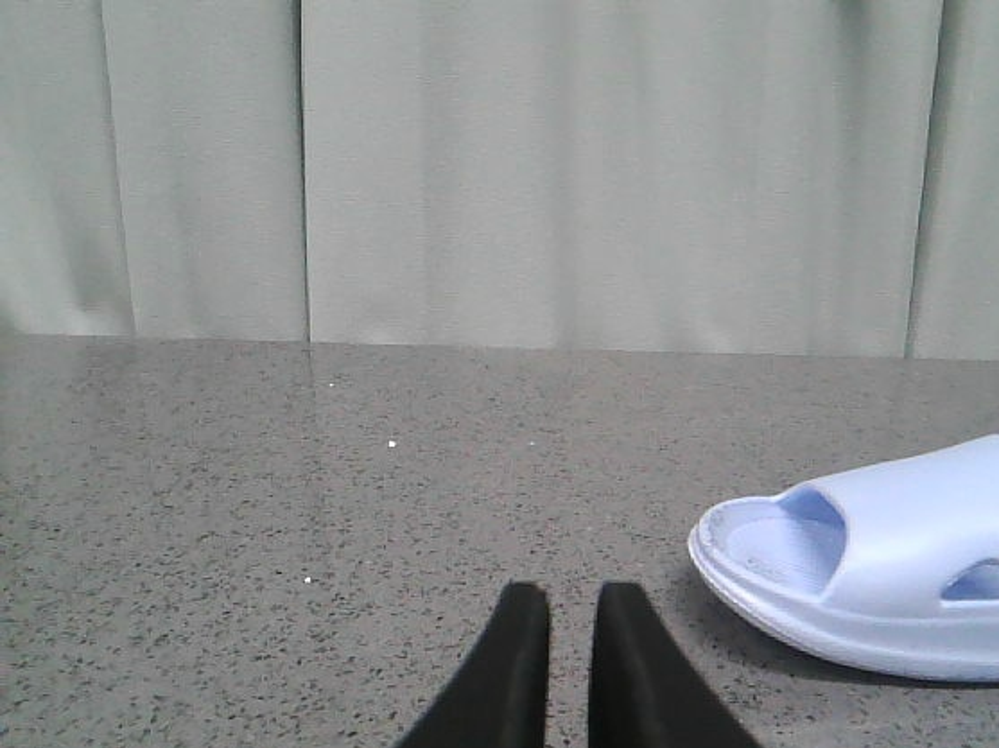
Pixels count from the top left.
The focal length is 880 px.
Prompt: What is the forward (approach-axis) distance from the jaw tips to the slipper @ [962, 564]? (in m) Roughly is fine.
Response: around 0.14 metres

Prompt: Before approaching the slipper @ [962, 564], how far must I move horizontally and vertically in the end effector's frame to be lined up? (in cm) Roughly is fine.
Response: 12 centimetres to the right and 8 centimetres down

